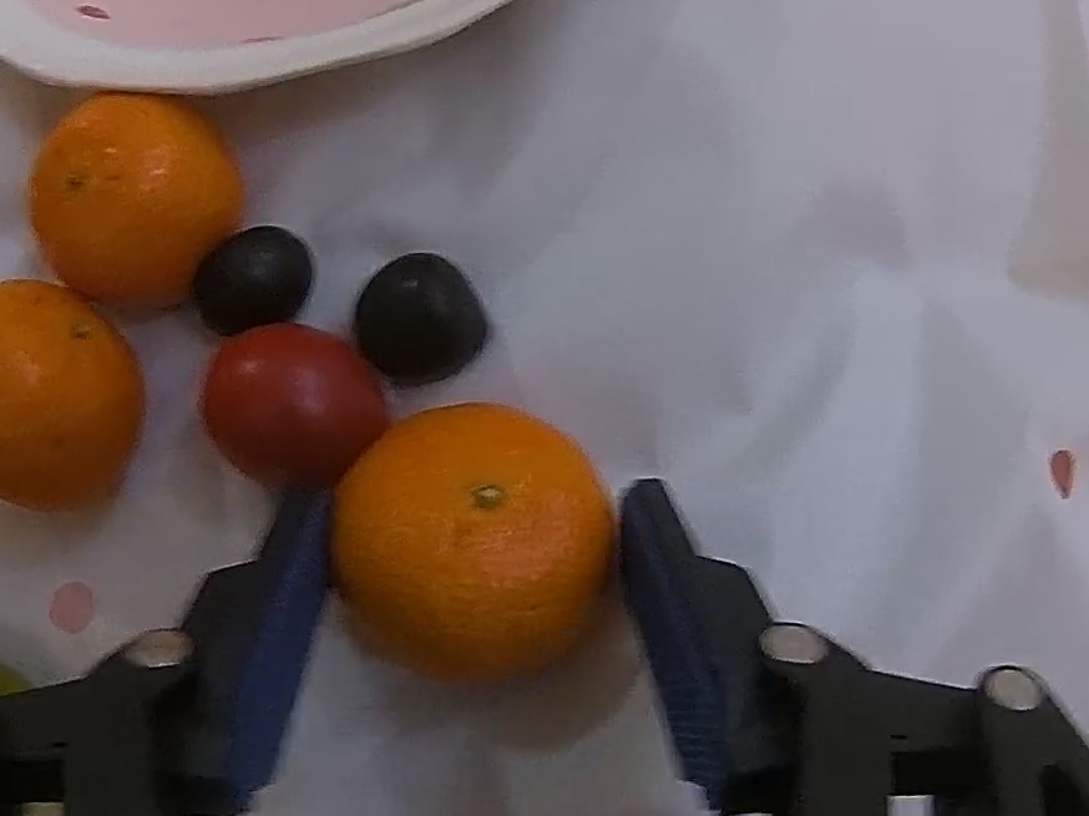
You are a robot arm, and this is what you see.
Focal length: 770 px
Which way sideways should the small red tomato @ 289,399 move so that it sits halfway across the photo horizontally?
right

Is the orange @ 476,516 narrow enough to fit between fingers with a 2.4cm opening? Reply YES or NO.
NO

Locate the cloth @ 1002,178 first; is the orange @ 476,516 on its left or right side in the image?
left

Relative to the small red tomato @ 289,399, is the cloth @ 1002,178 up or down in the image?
up

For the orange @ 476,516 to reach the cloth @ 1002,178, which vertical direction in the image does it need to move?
up

